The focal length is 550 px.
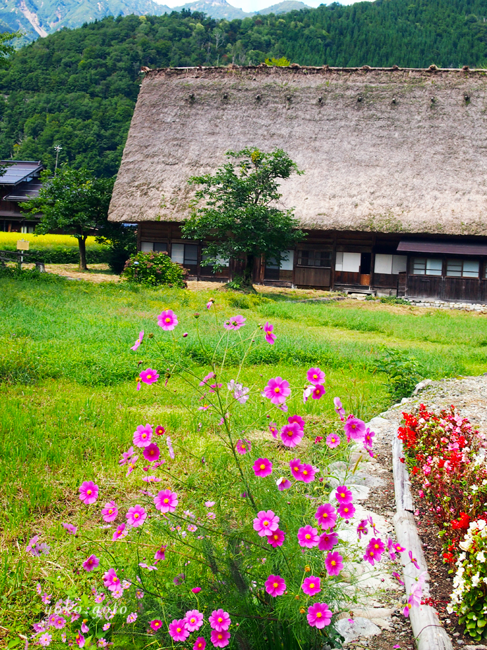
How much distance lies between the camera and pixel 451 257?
18422 mm

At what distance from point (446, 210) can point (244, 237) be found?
7.25 m

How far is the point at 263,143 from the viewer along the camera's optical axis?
831 inches

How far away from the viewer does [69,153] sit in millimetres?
47938

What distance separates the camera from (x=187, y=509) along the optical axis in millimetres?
2182

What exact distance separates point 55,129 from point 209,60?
61.3 ft

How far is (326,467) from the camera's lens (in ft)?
7.57

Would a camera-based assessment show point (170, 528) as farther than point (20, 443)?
No

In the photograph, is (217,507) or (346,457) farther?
(346,457)

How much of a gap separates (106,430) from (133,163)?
19408 mm

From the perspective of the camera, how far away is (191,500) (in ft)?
6.93

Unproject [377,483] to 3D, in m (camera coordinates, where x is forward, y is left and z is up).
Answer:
(3.75, -0.91, -1.08)

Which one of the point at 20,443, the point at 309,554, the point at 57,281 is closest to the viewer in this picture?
the point at 309,554

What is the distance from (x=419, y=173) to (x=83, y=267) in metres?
13.0

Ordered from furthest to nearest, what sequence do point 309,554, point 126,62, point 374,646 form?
1. point 126,62
2. point 374,646
3. point 309,554

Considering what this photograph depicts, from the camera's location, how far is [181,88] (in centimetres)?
2266

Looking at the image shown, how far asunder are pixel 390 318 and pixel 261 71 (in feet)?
46.6

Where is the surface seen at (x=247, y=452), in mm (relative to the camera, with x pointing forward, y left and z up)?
(1869, -12, -432)

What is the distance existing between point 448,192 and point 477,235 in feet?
6.64

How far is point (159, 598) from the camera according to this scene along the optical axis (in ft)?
6.17

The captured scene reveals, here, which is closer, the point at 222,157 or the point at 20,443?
the point at 20,443

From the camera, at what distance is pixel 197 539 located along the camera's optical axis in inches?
73.3

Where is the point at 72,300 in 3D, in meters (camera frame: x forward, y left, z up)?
(10.84, 3.37, 0.48)
